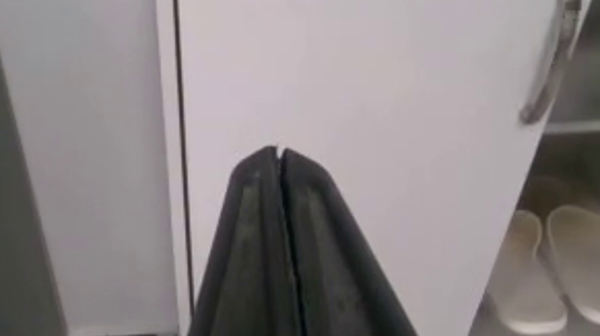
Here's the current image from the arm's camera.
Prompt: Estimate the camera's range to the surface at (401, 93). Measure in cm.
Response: 42.0 cm

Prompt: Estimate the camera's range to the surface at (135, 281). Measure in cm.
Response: 87.6 cm

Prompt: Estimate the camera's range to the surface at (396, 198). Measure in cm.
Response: 47.8 cm

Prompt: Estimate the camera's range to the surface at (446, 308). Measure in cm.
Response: 57.2 cm

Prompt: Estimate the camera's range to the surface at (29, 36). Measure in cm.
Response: 63.9 cm

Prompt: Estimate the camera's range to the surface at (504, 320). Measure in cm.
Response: 64.4 cm

